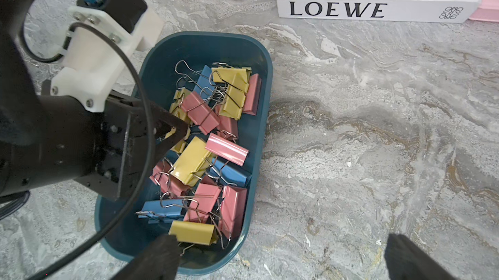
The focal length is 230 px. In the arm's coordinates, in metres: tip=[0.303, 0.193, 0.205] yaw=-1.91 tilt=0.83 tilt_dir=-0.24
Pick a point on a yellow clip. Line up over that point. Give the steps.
Yellow clip: pixel (195, 233)
Where the gripper would land: (302, 222)
Offset right in the picture ~ -0.118 m
Offset up in the picture ~ -0.010 m
Picture right, in the arm's axes = (cos(yaw), sin(yaw)) = (cos(-1.91), sin(-1.91)) = (-0.333, -0.943)
Picture up, in the arm's axes = (-sin(yaw), cos(yaw)) = (0.943, -0.333)
Move = offset right * picture right + offset up * picture up = -0.118 * (-0.333, -0.943) + (-0.010) * (0.943, -0.333) = (0.030, 0.115) m
New position = tip + move = (0.303, 0.193) + (0.030, 0.115) = (0.333, 0.308) m
Length of the move = sqrt(0.030**2 + 0.115**2) = 0.119 m
Already lined up (within 0.02 m)? 0.119 >= 0.02, so no
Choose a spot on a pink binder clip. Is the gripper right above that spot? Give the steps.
Pink binder clip: pixel (232, 152)
Where the gripper would land: (302, 222)
Offset right in the picture ~ -0.081 m
Offset up in the picture ~ 0.073 m
Picture right, in the arm's axes = (cos(yaw), sin(yaw)) = (cos(-1.91), sin(-1.91)) = (-0.333, -0.943)
Picture up, in the arm's axes = (-sin(yaw), cos(yaw)) = (0.943, -0.333)
Move = offset right * picture right + offset up * picture up = -0.081 * (-0.333, -0.943) + 0.073 * (0.943, -0.333) = (0.096, 0.052) m
New position = tip + move = (0.303, 0.193) + (0.096, 0.052) = (0.399, 0.245) m
Length of the move = sqrt(0.096**2 + 0.052**2) = 0.109 m
Lined up (within 0.02 m)? 0.109 >= 0.02, so no
